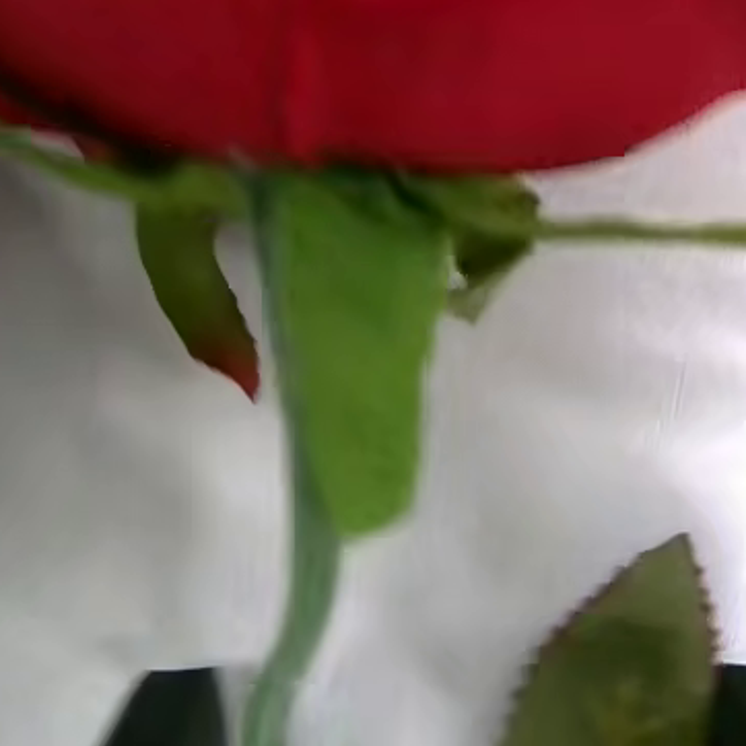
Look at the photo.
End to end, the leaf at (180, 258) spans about 0.021 m.
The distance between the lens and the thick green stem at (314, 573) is 0.106 m.
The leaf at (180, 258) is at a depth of 0.099 m.
